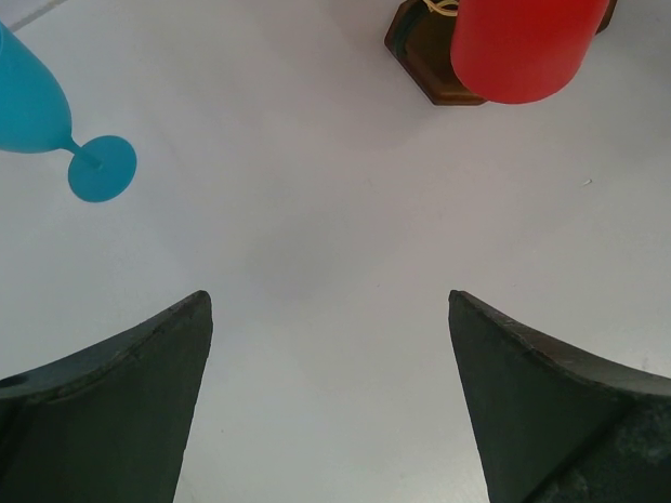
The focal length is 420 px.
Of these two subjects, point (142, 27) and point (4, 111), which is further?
point (142, 27)

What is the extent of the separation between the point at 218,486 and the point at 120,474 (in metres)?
0.300

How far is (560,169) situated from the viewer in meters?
0.375

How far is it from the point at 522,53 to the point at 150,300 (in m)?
0.353

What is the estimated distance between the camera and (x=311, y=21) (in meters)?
0.447

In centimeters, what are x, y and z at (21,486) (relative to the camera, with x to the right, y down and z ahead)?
(-4.7, 3.5, 6.2)

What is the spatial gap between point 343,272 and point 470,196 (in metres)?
0.133

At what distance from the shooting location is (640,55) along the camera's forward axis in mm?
393

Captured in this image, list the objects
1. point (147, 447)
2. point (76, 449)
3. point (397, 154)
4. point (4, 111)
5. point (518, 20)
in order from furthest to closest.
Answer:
point (397, 154)
point (4, 111)
point (518, 20)
point (147, 447)
point (76, 449)

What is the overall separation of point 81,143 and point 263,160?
20.3 centimetres

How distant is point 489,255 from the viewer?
1.192ft

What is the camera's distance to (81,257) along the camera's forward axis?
408 mm

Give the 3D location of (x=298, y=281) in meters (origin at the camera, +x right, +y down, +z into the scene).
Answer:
(-0.033, 0.027, 0.377)

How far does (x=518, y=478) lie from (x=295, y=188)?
13.17 inches

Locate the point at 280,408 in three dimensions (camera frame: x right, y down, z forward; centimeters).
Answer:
(-4.6, 13.1, 35.2)

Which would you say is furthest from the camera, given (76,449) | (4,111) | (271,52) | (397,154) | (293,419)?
(271,52)

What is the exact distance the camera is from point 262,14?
1.501 feet

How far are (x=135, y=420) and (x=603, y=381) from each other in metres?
0.093

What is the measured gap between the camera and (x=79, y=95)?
18.05 inches

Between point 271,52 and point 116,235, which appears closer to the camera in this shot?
point 116,235

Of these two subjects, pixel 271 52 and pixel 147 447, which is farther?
pixel 271 52

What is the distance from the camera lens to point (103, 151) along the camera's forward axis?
434mm

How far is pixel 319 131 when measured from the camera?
1.352 feet
